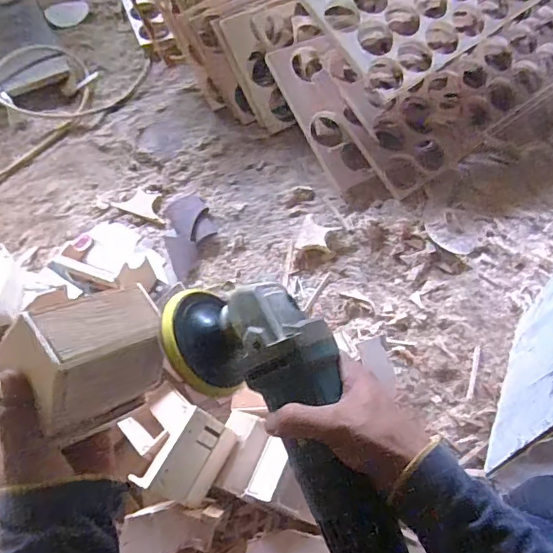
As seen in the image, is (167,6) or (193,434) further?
(167,6)

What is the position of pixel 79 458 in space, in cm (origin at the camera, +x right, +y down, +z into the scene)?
(-15.0, 14.1, 39.1)

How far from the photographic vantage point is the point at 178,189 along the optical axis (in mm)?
979

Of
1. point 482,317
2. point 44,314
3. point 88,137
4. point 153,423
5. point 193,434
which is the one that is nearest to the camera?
point 44,314

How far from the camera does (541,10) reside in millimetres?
989

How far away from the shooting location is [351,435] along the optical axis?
0.33 meters

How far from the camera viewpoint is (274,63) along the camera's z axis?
3.055ft

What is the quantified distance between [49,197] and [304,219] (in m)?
0.47

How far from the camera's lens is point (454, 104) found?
0.95 metres

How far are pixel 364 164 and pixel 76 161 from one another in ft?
1.77

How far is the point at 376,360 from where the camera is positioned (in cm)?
63.2

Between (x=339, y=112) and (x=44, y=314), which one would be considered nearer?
(x=44, y=314)

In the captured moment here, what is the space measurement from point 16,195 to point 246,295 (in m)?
0.79

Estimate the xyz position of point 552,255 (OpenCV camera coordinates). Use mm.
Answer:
(486, -38, 842)

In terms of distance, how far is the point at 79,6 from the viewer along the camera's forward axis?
1247 millimetres

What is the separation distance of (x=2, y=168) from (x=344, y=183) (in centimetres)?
64.7

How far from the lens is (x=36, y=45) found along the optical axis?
1187 mm

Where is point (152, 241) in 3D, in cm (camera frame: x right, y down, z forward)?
(-20.8, -5.6, 90.7)

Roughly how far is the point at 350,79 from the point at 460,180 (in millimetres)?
273

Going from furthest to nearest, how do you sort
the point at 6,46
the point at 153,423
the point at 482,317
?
the point at 6,46
the point at 482,317
the point at 153,423

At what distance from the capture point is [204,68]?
1.06m

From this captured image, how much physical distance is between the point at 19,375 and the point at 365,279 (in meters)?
0.57

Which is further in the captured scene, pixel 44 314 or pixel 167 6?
pixel 167 6
